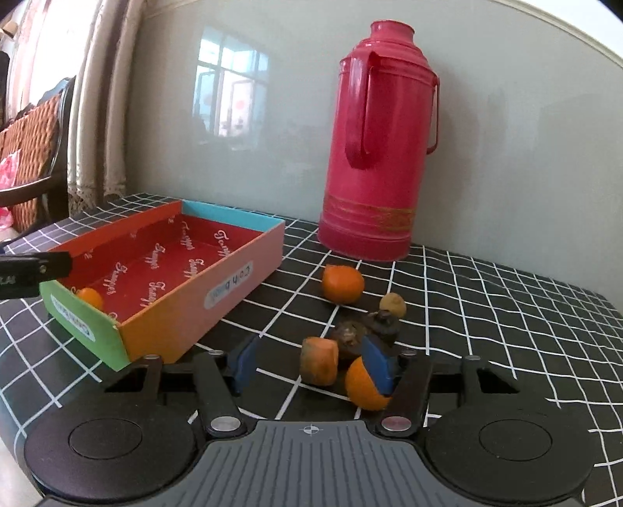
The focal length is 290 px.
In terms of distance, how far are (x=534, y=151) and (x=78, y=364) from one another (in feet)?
2.276

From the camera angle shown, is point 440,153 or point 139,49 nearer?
point 440,153

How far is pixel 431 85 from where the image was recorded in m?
0.321

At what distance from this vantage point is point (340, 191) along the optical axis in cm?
40.1

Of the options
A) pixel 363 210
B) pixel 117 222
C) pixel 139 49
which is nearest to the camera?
pixel 117 222

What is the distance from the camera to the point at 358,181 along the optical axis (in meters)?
0.376

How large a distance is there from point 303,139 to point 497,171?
0.371 metres

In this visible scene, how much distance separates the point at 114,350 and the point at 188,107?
623 millimetres

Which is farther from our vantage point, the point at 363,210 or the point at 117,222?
the point at 363,210

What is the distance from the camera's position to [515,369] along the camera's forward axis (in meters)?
0.214

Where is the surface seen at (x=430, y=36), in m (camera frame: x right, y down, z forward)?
(0.221, -0.423, 0.370)

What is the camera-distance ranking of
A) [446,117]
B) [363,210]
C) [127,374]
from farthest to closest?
[446,117] > [363,210] > [127,374]

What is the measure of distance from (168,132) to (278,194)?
34.8cm

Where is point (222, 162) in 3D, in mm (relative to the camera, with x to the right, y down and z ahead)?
(-189, -235, 592)

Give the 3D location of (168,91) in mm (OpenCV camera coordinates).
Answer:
(-351, -444, 568)

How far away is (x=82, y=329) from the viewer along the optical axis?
6.45 inches

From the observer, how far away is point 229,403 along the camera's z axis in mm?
64

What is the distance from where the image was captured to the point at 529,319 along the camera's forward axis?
0.974ft

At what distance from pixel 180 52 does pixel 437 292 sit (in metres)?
0.764

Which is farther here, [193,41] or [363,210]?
[193,41]

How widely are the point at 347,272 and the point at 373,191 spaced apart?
14.6 cm

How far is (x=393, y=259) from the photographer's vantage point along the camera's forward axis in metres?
0.415

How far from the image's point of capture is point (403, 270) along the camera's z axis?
387 mm
